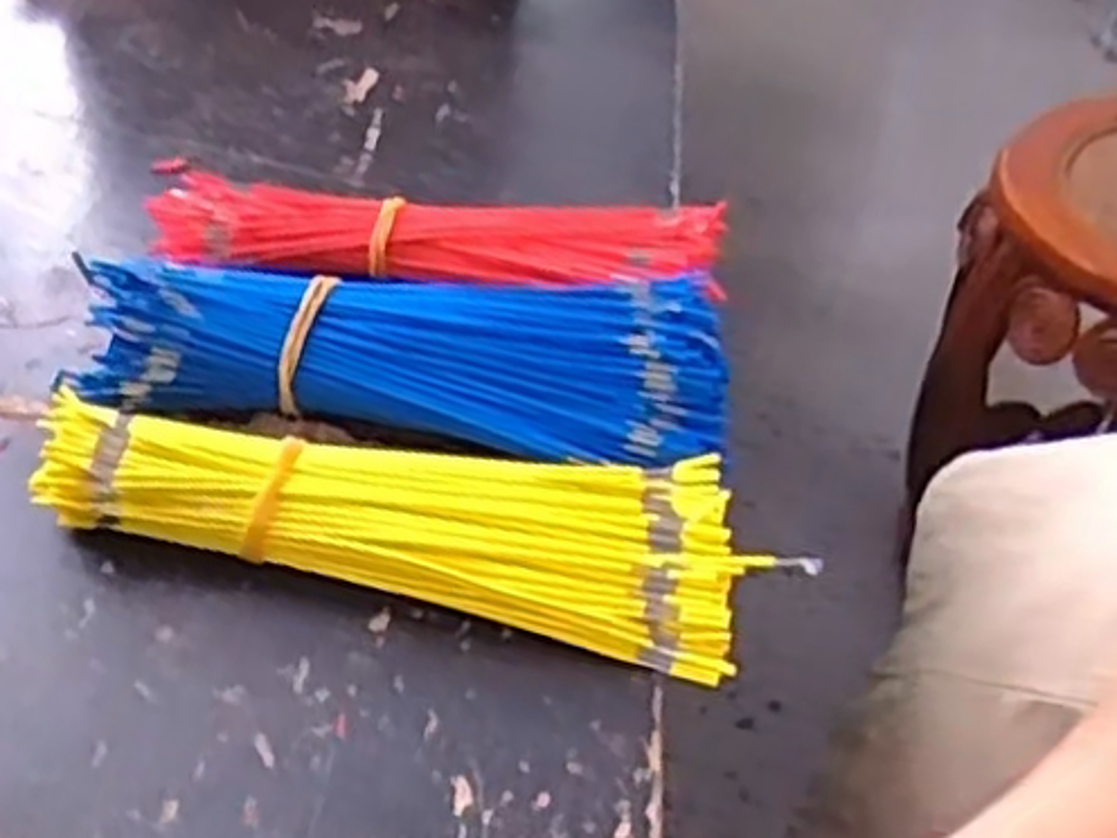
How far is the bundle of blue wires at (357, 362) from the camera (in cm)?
53.7
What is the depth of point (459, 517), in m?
0.47
